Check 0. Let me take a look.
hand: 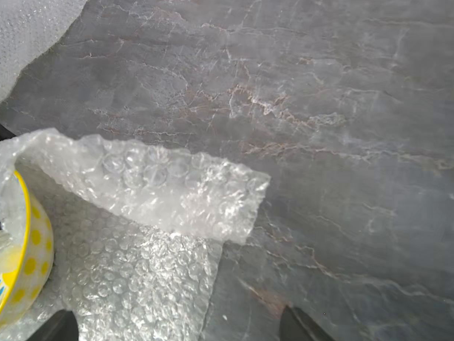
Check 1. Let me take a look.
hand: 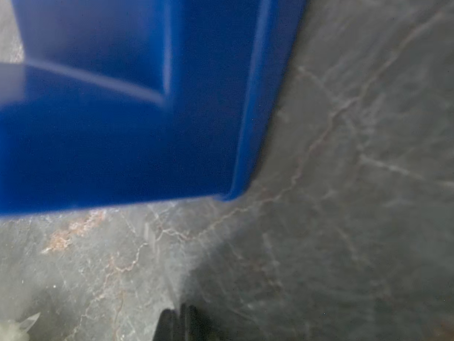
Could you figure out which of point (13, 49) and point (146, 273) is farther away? Point (13, 49).
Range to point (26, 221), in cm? 14.6 centimeters.
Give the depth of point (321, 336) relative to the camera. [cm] 7.7 centimeters.
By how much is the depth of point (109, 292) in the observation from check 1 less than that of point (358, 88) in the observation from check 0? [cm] 7.7 centimeters.
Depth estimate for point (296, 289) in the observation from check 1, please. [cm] 7.8 centimeters.
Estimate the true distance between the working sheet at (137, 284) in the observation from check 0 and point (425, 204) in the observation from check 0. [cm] 17.7 centimeters.
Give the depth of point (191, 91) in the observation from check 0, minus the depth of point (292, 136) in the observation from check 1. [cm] 13.8 centimeters.
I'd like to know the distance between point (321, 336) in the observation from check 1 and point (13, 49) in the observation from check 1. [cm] 20.7 centimeters.
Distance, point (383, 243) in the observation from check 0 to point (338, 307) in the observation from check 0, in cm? 4.1 centimeters.
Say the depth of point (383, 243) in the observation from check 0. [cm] 15.4 centimeters.
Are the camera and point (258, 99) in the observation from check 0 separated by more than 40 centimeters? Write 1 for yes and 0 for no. 0
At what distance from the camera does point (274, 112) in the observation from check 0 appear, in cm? 19.4 centimeters.
